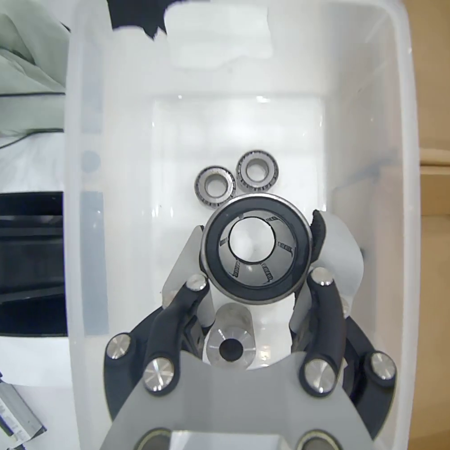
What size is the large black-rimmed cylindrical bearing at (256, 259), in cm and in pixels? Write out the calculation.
Real span: about 4.9 cm
Edges: (256, 194), (256, 304)
Span in pixels = 304 - 194 = 110 px
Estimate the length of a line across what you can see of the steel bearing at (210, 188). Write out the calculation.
Real span: about 3.8 cm
Edges: (197, 197), (232, 174)
Span in pixels = sqrt((232 - 197)^2 + (197 - 174)^2) = 42 px
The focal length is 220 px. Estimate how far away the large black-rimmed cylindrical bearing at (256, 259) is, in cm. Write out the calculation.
Depth = focal length * real span / span in pixels = 220 * 4.9 / 110 = 9.8 cm
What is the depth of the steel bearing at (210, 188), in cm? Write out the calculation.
Depth = focal length * real span / span in pixels = 220 * 3.8 / 42 = 19.9 cm
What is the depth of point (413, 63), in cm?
20.7
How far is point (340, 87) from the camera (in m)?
0.180
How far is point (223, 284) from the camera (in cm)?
9.5
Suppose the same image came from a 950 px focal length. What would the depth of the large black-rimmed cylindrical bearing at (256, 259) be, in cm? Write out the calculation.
Depth = focal length * real span / span in pixels = 950 * 4.9 / 110 = 42.3 cm
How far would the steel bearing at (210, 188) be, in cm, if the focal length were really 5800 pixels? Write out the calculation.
Depth = focal length * real span / span in pixels = 5800 * 3.8 / 42 = 524.8 cm
